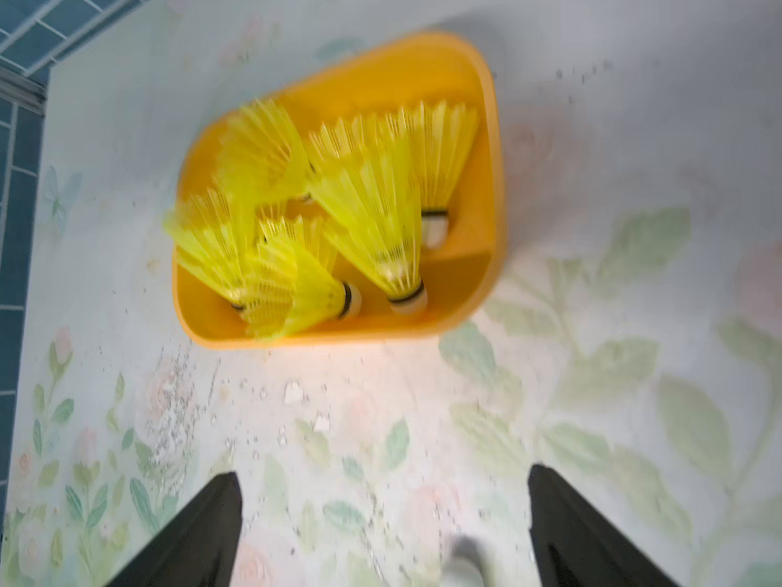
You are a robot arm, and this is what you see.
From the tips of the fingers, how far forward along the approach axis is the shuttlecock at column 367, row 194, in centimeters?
That'd be 13.3 centimeters.
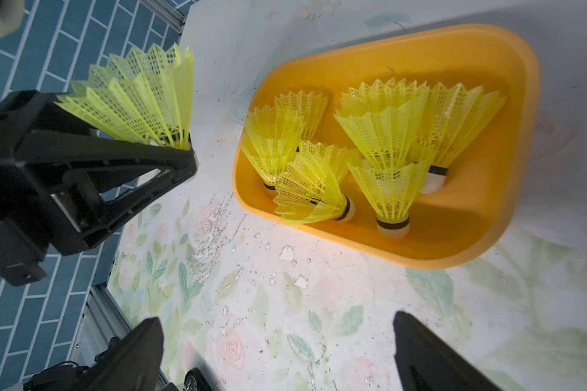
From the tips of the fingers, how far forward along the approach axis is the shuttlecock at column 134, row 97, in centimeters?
That'd be 7.5 centimeters.
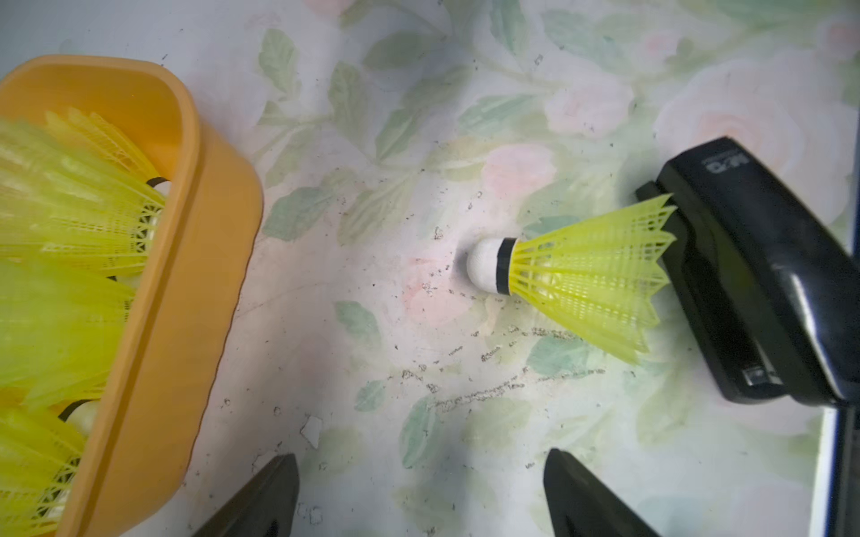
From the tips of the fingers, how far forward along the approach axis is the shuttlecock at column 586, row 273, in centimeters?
That'd be 4.8 centimeters.
